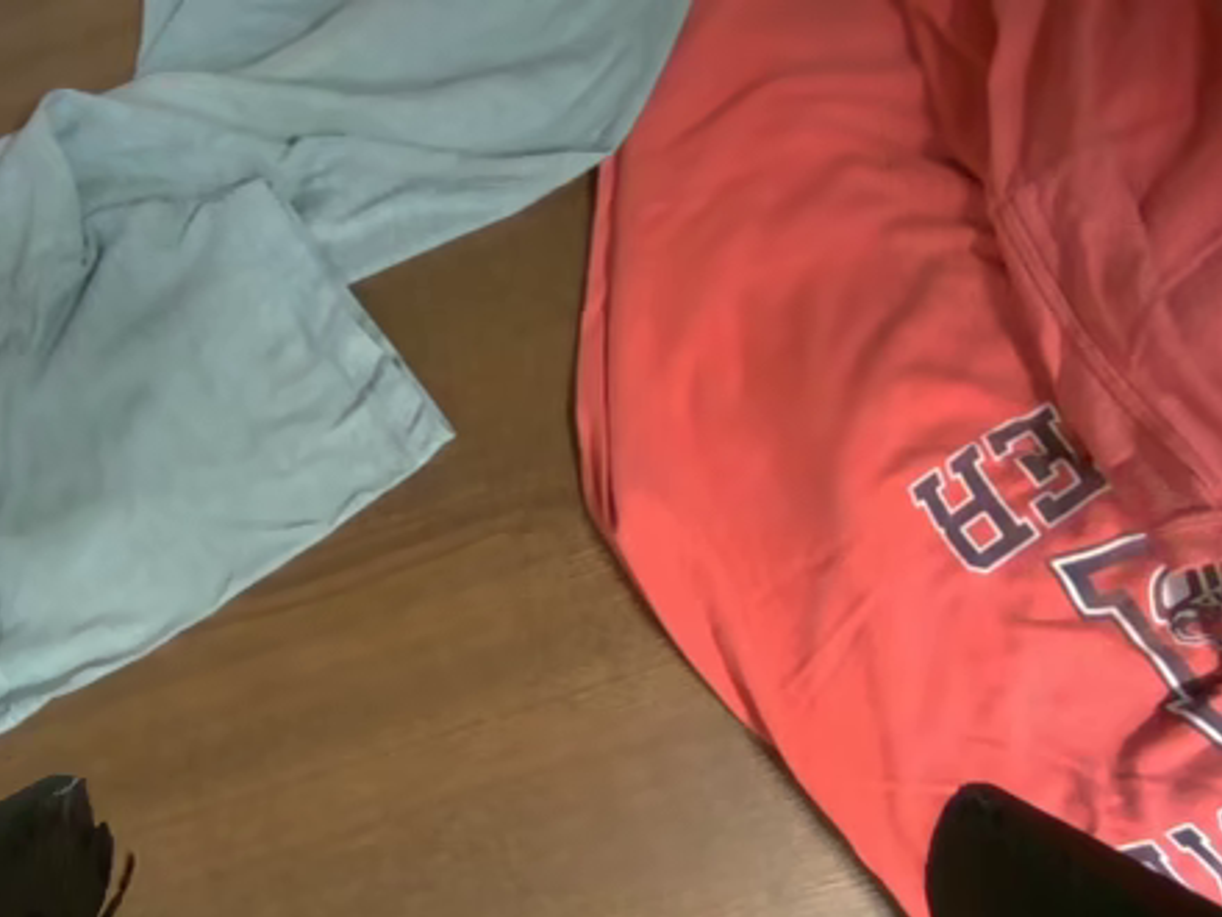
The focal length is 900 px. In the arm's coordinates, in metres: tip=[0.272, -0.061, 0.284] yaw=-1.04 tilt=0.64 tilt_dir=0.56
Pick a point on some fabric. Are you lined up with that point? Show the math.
Fabric: at (26, 390)
Spot straight below the gripper: (529, 729)
Error right in the image ≈ -0.236 m
Error up in the image ≈ 0.150 m
Image right, in the arm's axes = (cos(yaw), sin(yaw)) = (cos(-1.04), sin(-1.04)) = (0.506, -0.862)
Image up, in the arm's axes = (-sin(yaw), cos(yaw)) = (0.862, 0.506)
Move = error right × image right + error up × image up = -0.236 × (0.506, -0.862) + 0.150 × (0.862, 0.506) = (0.010, 0.279) m
New position = tip + move = (0.272, -0.061) + (0.010, 0.279) = (0.282, 0.218) m
Distance to move = √(0.010² + 0.279²) = 0.279 m
Lined up (within 0.02 m)? 0.279 ≥ 0.02, so no
